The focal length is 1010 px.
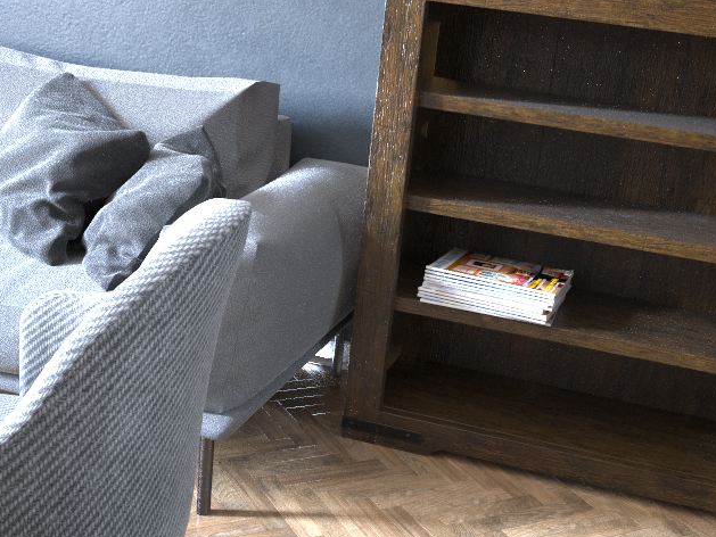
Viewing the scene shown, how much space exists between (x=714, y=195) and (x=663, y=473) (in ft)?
2.25

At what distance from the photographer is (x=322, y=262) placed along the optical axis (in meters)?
2.21

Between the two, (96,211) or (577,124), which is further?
(96,211)

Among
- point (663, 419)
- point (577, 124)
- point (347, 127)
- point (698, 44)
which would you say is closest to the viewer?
point (577, 124)

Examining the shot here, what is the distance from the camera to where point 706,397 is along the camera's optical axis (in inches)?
99.5

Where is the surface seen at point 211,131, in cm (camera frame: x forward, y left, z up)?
(244, 35, 33)

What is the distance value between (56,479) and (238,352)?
0.92 m

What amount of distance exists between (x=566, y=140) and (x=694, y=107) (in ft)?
1.03

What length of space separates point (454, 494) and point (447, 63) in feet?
3.47

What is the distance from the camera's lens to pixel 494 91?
2.37 metres

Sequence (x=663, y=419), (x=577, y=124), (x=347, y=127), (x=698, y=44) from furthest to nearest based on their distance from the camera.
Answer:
(x=347, y=127)
(x=663, y=419)
(x=698, y=44)
(x=577, y=124)

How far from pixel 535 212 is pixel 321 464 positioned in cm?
75

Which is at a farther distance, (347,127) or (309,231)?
(347,127)

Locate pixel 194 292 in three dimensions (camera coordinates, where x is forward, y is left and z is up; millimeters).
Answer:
(1106, 177, -27)

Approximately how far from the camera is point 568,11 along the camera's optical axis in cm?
204

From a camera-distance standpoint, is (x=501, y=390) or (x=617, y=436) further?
(x=501, y=390)

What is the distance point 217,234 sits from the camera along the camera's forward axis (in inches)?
44.3

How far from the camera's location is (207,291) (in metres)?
1.13

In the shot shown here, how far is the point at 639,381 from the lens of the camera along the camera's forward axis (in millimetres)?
2572

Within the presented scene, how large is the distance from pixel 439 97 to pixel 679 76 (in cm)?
61

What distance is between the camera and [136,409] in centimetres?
110

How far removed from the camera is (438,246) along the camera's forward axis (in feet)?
8.70

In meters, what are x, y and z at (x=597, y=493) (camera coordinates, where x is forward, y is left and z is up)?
(2.29, -0.55, -0.52)
